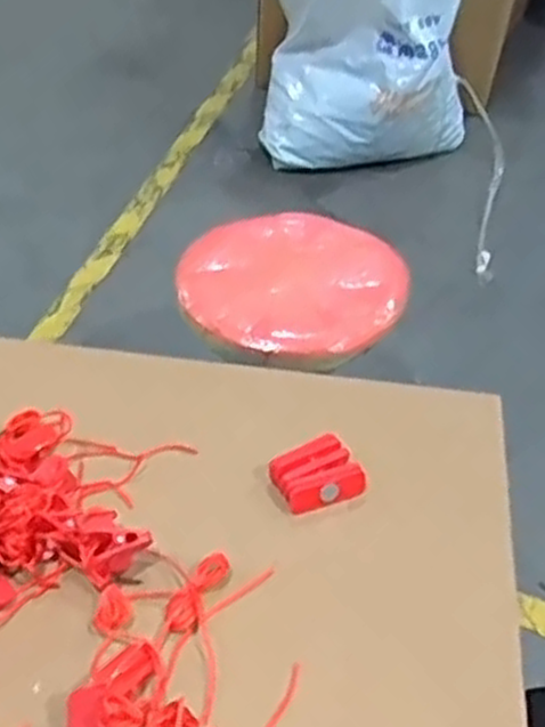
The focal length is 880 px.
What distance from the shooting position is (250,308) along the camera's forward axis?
3.348 feet

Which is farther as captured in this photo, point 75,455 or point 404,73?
point 404,73

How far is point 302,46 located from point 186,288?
2.925ft

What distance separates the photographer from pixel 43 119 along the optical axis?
1941 millimetres

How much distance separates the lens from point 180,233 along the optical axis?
5.231 ft

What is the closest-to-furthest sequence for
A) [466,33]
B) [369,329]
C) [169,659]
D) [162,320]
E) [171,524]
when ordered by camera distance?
[169,659] → [171,524] → [369,329] → [162,320] → [466,33]

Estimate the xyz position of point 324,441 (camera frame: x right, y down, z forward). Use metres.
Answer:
(0.039, 0.059, 0.668)

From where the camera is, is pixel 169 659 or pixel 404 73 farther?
pixel 404 73

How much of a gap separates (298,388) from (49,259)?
1004mm

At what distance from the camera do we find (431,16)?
1.61m

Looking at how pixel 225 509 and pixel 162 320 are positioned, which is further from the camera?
pixel 162 320

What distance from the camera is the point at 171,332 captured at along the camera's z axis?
1.26 metres

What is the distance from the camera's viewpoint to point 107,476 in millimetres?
647

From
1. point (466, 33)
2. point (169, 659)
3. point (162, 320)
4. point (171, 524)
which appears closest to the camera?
point (169, 659)

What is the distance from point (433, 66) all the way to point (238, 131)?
476 mm

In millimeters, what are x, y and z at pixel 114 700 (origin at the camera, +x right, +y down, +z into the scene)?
(-91, 194, 495)

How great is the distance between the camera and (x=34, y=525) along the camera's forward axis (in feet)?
1.88

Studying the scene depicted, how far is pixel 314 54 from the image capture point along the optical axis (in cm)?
174.5

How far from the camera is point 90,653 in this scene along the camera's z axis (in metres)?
0.54

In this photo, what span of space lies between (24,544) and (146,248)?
41.69 inches

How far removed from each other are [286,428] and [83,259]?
984mm

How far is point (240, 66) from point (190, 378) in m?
1.51

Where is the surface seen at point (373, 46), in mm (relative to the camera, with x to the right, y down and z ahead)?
(184, -584, 1660)
